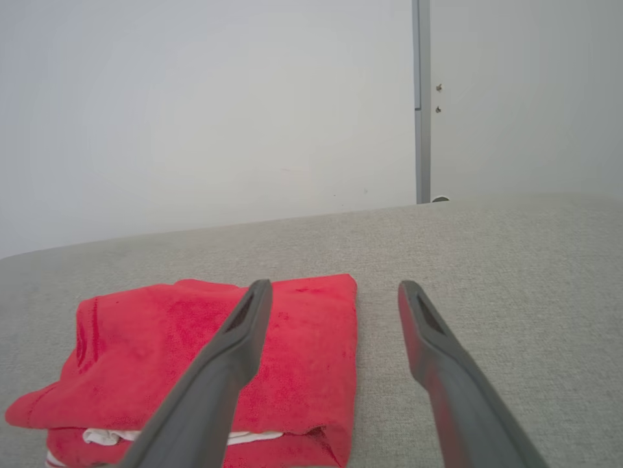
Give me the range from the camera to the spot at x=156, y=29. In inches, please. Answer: 21.5
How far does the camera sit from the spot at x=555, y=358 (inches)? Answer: 8.1
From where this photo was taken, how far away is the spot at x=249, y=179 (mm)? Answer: 671
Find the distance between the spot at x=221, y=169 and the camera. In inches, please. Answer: 26.2
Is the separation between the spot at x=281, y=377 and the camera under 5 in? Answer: nope
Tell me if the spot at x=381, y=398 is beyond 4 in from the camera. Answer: yep
